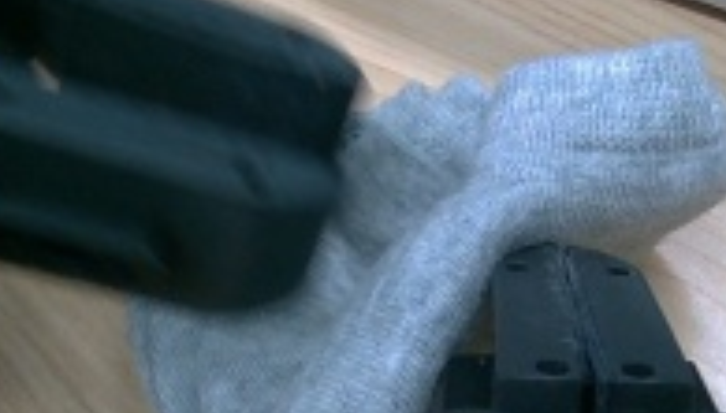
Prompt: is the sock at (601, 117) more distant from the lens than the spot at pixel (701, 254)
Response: No.

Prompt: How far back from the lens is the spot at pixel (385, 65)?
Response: Roughly 194 mm.

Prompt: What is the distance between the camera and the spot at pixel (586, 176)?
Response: Roughly 89 mm.

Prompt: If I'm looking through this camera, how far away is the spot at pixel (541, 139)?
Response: Roughly 90 mm.

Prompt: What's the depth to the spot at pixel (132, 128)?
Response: Roughly 80 mm.

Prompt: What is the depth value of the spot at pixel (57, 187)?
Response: Roughly 78 mm.

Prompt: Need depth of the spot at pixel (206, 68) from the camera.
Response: Roughly 98 mm.

